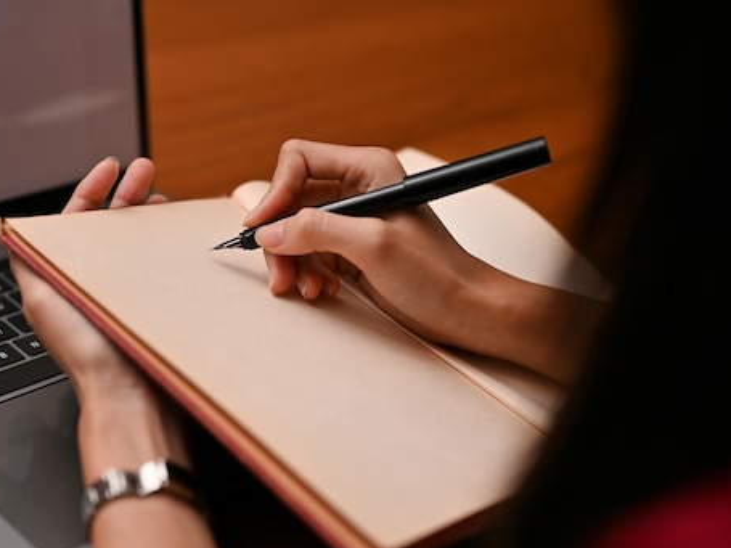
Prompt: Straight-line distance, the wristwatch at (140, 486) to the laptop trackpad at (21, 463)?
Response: ~0.060 m.

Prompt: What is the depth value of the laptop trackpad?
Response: ~0.703 m.

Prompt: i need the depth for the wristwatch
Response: ~0.671 m.

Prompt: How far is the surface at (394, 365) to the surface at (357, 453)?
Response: ~0.075 m.

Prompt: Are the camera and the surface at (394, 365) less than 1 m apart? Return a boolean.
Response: True

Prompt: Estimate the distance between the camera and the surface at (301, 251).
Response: ~0.727 m.

